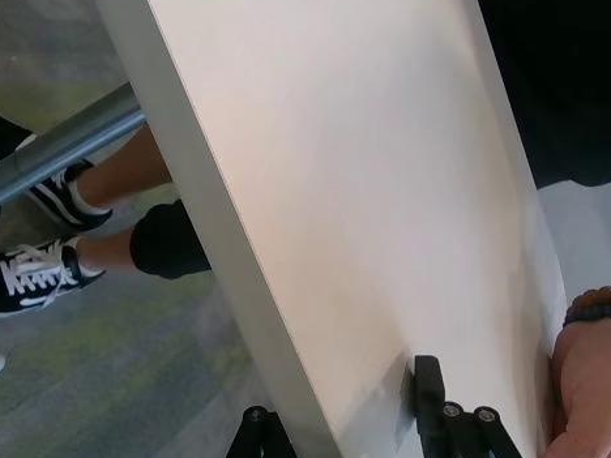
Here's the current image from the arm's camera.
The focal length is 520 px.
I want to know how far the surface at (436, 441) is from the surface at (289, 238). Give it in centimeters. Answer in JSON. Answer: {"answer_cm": 6.9}
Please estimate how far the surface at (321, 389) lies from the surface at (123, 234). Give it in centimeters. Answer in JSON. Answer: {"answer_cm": 73.0}
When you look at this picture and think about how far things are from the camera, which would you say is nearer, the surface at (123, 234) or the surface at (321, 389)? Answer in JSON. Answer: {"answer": "surface at (321, 389)"}
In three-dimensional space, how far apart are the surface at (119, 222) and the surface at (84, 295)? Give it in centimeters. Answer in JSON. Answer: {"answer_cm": 16.8}
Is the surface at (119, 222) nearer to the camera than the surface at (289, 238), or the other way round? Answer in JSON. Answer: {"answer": "surface at (289, 238)"}
